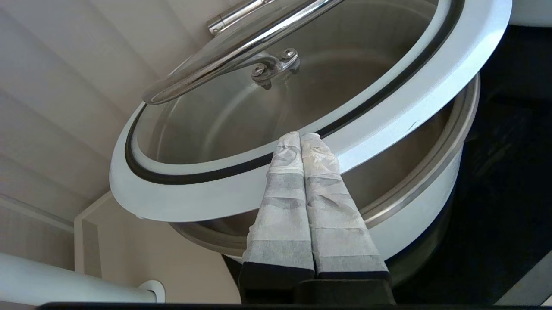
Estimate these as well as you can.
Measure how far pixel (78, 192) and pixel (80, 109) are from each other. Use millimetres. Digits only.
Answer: 150
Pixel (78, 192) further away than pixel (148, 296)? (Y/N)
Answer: Y
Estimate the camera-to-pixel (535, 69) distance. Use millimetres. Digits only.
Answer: 323
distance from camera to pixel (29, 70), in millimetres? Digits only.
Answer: 343
